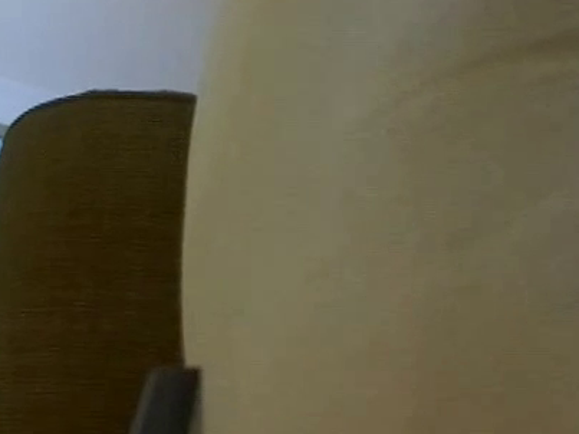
Answer this for the image: the pillow located at (549, 176) closer to the camera than the point at (319, 171)? Return a boolean.
true

In this picture, how far from the camera is the point at (559, 325)?
It's roughly 22.7 cm from the lens.

Range to the point at (568, 210)?
Looks like 23.3 cm.

What's the distance to the point at (454, 150) from the camera position?
Roughly 25.4 cm from the viewpoint.

Need the camera-distance difference: the point at (365, 82) minus the point at (562, 329).
Approximately 5.3 cm.

Estimate the distance that separates the pillow located at (549, 176) and the point at (365, 82).
I'd say 6.2 cm.

Estimate the distance between the camera and the point at (306, 188).
Its depth is about 29.3 cm.

